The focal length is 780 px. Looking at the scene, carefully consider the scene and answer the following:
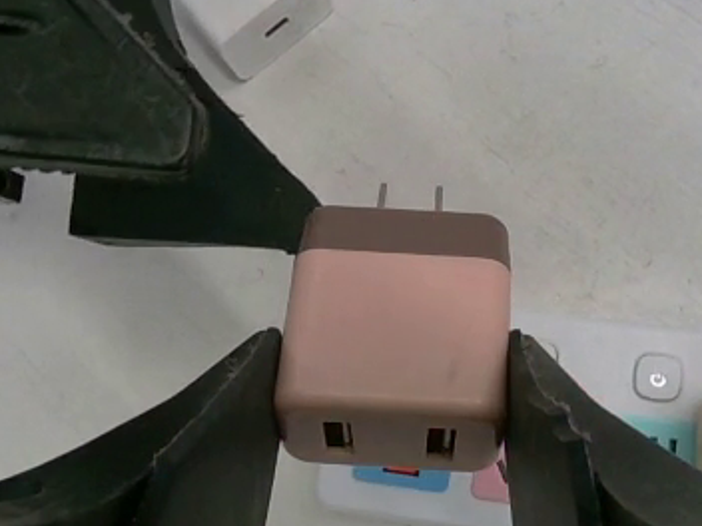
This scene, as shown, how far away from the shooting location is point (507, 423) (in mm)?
133

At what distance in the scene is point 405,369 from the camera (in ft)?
0.432

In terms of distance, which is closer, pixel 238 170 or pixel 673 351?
pixel 238 170

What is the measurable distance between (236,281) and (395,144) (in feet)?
0.295

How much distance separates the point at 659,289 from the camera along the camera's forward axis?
292mm

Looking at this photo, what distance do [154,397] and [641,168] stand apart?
0.222 m

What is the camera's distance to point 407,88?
0.341 metres

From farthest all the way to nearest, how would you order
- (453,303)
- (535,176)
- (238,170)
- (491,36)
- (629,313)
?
(491,36), (535,176), (629,313), (238,170), (453,303)

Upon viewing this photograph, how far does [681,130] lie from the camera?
0.306m

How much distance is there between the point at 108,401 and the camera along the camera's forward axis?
34.0 cm

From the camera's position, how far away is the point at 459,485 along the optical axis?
0.264m

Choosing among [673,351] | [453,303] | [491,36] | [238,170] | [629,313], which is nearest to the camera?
[453,303]

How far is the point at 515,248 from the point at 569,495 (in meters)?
0.237

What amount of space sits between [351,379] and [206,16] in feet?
0.816

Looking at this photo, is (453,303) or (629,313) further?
(629,313)

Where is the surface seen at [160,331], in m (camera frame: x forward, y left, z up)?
(0.342, 0.080, -0.029)

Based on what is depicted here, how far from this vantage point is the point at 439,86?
338 mm

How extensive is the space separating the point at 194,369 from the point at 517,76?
18.4 centimetres

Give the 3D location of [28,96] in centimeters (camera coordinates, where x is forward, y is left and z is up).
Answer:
(13.9, 5.5, 2.9)

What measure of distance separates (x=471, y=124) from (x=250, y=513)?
240mm

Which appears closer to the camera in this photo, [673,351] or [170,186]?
[170,186]

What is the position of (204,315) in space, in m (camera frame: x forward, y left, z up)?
(0.338, 0.061, -0.022)

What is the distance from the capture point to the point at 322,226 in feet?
0.494
